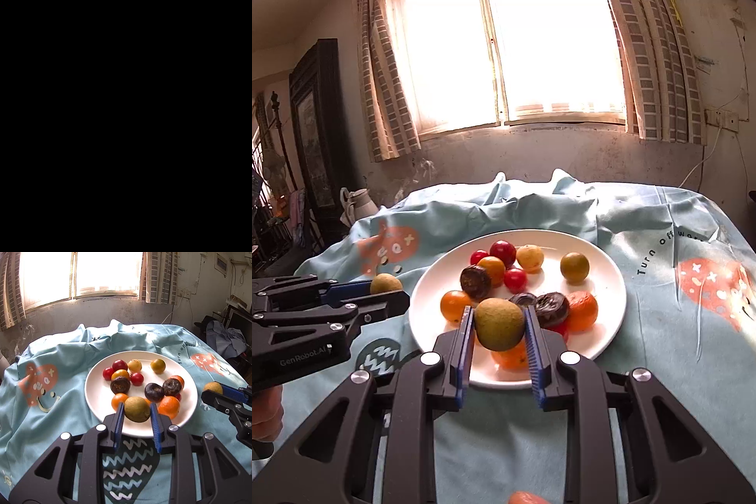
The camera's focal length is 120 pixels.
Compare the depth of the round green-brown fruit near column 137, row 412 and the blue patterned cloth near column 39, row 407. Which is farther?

blue patterned cloth

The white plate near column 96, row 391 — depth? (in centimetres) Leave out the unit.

25.8

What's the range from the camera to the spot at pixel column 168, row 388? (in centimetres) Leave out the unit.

22.5

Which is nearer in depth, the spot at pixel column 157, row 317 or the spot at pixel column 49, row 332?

spot at pixel column 49, row 332

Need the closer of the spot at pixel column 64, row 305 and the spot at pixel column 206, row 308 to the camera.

spot at pixel column 64, row 305

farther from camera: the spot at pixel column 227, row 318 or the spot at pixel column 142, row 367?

spot at pixel column 227, row 318

